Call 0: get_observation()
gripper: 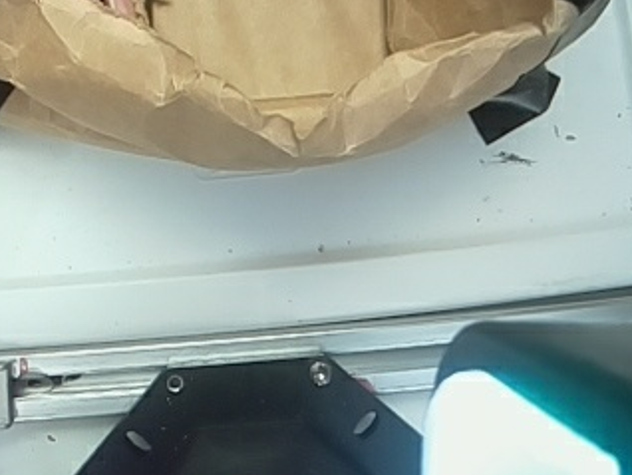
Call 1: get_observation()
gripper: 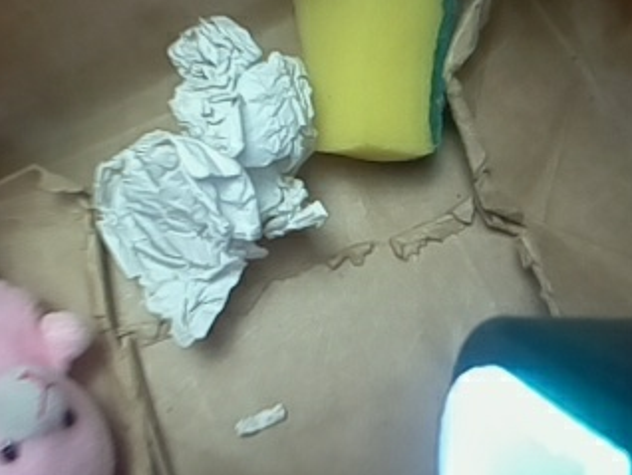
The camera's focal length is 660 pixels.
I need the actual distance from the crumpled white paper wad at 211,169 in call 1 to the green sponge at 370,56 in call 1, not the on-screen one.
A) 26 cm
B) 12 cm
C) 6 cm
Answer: C
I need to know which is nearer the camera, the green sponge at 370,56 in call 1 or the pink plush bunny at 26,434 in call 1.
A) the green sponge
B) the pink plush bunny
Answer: B
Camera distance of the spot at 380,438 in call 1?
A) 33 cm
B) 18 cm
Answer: B
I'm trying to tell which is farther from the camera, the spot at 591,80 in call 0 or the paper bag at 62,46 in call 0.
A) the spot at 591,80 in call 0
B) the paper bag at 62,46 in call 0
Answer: A
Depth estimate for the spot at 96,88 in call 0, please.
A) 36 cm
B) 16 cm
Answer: B
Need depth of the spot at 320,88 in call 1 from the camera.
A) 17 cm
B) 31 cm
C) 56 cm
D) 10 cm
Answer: A
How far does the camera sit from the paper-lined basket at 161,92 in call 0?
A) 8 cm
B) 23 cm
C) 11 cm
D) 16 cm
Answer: D
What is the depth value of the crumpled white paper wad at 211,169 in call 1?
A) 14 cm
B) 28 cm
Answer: A
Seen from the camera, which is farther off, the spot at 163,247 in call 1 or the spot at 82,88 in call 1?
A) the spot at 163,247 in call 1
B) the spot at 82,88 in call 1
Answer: B
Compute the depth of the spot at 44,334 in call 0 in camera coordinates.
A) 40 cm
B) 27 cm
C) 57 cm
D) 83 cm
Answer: B
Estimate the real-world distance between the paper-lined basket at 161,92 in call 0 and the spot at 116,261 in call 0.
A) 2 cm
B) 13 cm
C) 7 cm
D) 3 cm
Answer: B
